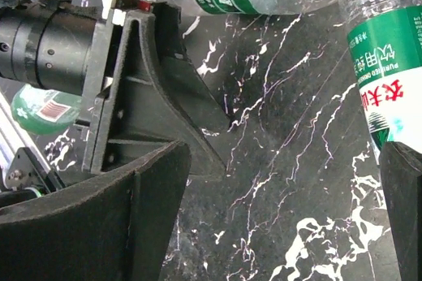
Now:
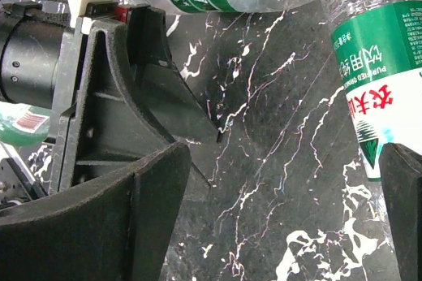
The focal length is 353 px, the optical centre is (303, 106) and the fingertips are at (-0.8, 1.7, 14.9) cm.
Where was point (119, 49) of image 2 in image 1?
[150, 37]
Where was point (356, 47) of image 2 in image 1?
[371, 45]
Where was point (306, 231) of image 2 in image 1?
[315, 219]
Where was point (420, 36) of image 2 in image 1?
out of view
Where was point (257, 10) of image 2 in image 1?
[276, 12]
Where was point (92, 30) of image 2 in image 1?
[128, 19]
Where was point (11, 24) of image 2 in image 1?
[46, 16]
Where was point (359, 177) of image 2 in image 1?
[367, 168]
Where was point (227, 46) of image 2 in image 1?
[245, 45]
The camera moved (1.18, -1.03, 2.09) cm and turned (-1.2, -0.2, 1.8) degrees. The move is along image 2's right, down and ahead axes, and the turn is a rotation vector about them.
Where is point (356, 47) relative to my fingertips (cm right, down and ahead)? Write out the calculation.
Same point in image 1: (371, 45)
Lens distortion: small
With the camera's turn undone = (371, 45) rotated by (1.2, 0.2, -1.8) degrees = (370, 35)
Shift in x = 370 - 356 = 14 px
Pixels from centre = 370 - 303 = 67 px
Depth = (focal length * move right - pixels from centre * move ahead) / shift = (353 * 1.18 - 67 * 2.09) / 14 = (416.54 - 140.03) / 14 = 276.51 / 14 = 19.8 cm
Right of the camera = (x - centre x) * depth / focal length = (356 - 303) * 19.8 / 353 = 3.0 cm
Down from the camera = (y - centre y) * depth / focal length = (47 - 106) * 19.8 / 353 = -3.3 cm
From the fingertips = (right, down, depth) - fingertips = (3.0, -3.3, 19.8) - (-0.8, 1.7, 14.9) = (3.8, -5.0, 4.9) cm
Between the fingers? no
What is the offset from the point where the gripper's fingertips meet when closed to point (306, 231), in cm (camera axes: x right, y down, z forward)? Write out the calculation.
Same point in image 1: (315, 219)
Lens distortion: small
With the camera's turn undone = (315, 219) rotated by (1.2, 0.2, -1.8) degrees = (320, 210)
Shift in y = 210 - 231 = -21 px
Pixels from centre = 210 - 106 = 104 px
Depth = (focal length * move down - pixels from centre * move ahead) / shift = (353 * (-1.03) - 104 * 2.09) / (-21) = (-363.59 - 217.36) / (-21) = -580.95 / (-21) = 27.7 cm
Right of the camera = (x - centre x) * depth / focal length = (306 - 303) * 27.7 / 353 = 0.2 cm
Down from the camera = (y - centre y) * depth / focal length = (231 - 106) * 27.7 / 353 = 9.8 cm
From the fingertips = (right, down, depth) - fingertips = (0.2, 9.8, 27.7) - (-0.8, 1.7, 14.9) = (1.0, 8.1, 12.8) cm
Between the fingers? no
